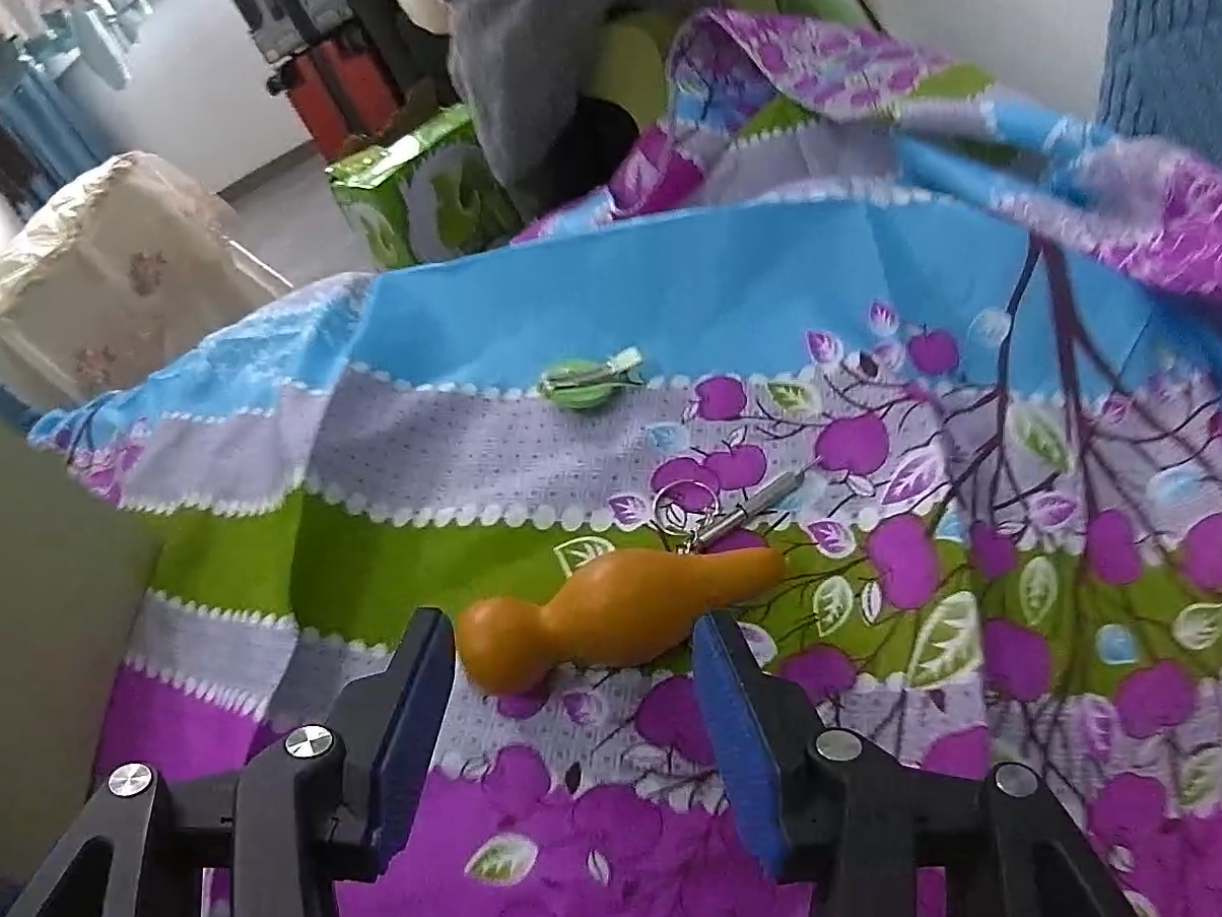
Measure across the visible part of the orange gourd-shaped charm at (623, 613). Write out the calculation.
True span ≈ 2.9 cm
Endpoints: (601, 555), (643, 663)
Span in the image = √((643 − 601)² + (663 − 555)²) = 116 px
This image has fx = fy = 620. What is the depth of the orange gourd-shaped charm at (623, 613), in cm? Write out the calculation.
Depth = focal length × true span / span in the image = 620 × 2.9 / 116 = 15.5 cm
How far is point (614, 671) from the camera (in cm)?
15.9
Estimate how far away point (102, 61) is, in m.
1.010
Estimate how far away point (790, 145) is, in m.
0.364
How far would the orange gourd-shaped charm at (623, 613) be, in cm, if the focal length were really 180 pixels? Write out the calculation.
Depth = focal length × true span / span in the image = 180 × 2.9 / 116 = 4.5 cm
